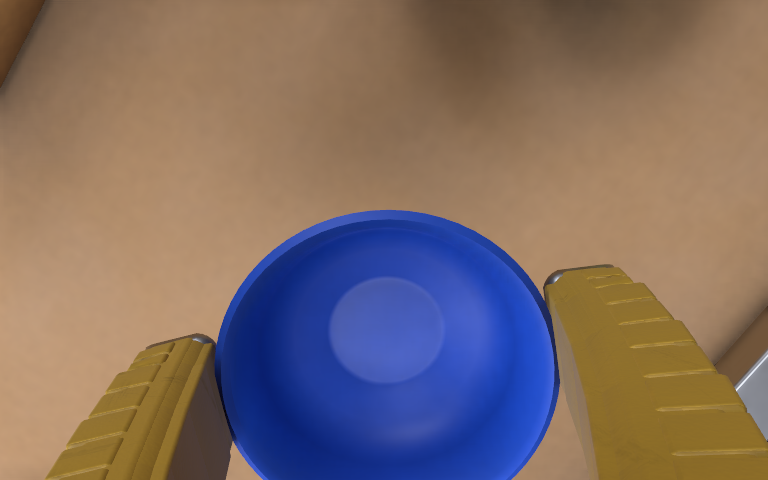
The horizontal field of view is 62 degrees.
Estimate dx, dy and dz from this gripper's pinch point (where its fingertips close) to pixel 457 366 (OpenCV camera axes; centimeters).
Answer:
(2.1, 0.7, 2.2)

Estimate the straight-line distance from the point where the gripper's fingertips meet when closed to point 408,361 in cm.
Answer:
2.7

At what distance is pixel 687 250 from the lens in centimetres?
27.3

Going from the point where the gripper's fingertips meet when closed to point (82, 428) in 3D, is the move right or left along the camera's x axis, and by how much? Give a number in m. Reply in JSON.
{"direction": "left", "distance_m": 0.059}

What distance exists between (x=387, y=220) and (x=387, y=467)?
0.078m

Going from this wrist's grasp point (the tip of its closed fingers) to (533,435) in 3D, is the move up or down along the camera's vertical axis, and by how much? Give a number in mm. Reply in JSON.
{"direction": "down", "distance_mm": 19}

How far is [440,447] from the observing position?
0.184 meters

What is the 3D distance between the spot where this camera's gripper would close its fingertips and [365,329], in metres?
0.024

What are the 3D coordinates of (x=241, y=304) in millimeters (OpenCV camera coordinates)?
(-34, 15, 153)

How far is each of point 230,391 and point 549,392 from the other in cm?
7.9

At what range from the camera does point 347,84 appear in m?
0.256

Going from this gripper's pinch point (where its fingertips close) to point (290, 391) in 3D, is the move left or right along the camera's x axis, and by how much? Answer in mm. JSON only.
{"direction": "left", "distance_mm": 27}

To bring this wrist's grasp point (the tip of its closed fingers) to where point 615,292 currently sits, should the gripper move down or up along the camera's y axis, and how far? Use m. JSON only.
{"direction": "up", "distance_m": 0.019}

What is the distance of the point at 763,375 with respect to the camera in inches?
10.45

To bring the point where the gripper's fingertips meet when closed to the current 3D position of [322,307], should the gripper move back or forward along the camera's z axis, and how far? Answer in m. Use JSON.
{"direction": "forward", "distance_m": 0.019}

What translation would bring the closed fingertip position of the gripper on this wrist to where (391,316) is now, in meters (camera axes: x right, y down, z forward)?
(0.002, -0.008, 0.022)

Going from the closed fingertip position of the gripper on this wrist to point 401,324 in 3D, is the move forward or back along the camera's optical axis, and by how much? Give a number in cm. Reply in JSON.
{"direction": "forward", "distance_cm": 2.3}

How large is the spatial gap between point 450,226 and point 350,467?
0.079 meters

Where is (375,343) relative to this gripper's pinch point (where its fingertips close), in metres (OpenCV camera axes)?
(-0.003, 0.001, 0.024)

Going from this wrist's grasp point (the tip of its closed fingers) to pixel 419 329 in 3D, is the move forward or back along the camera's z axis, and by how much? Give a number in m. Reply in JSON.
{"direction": "forward", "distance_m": 0.023}
